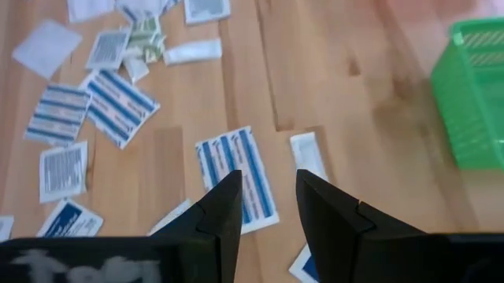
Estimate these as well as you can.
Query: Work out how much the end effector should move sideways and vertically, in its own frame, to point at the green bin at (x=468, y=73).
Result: 14.0 cm right, 3.8 cm up
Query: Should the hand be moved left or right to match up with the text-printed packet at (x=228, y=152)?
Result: left
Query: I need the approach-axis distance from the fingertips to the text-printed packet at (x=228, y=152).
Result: ~11.5 cm
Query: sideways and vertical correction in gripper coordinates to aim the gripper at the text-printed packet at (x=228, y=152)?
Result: 3.1 cm left, 3.4 cm down
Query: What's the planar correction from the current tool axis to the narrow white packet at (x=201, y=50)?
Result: 6.1 cm left, 5.1 cm up
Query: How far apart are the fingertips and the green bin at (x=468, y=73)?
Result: ~16.9 cm
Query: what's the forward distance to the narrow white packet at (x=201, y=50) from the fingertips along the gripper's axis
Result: ~18.3 cm
